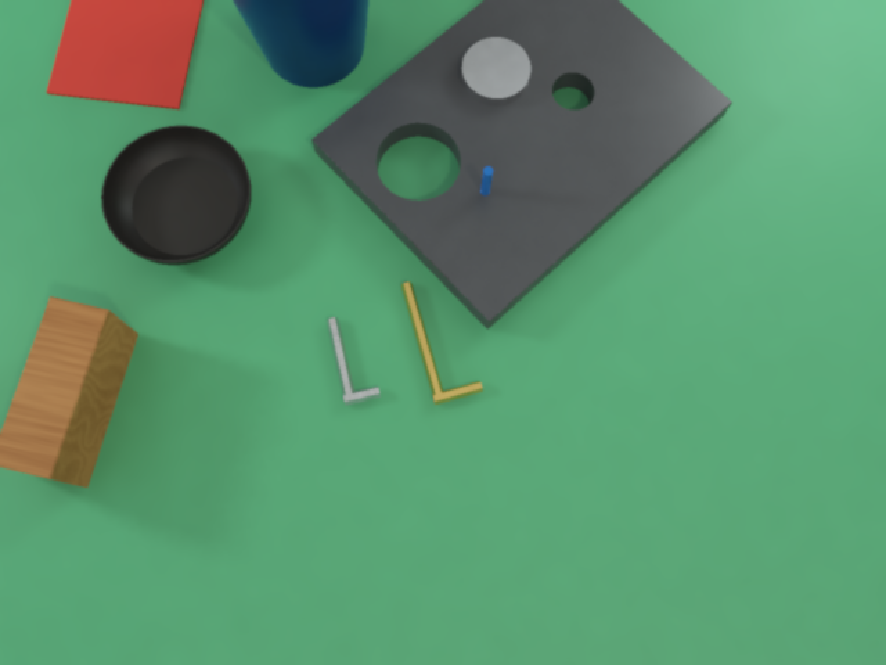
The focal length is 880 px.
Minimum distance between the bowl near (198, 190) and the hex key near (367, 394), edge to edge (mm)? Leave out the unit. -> 71
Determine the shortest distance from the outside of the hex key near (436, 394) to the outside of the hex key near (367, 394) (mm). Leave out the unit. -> 28
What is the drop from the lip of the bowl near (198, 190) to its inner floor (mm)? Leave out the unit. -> 19
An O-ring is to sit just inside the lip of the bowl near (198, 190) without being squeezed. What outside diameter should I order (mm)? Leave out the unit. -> 83
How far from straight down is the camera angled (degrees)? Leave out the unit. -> 15
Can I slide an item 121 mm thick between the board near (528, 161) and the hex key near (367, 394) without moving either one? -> No
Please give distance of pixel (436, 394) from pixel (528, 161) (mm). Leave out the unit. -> 148
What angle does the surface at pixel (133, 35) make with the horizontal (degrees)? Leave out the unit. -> 0
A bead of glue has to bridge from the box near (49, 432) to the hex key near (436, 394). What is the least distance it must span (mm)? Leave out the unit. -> 153
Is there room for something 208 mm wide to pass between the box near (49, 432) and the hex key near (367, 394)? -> No
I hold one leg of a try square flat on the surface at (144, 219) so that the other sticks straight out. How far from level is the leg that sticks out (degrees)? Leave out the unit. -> 90
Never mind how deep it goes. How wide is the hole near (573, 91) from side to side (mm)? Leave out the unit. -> 26
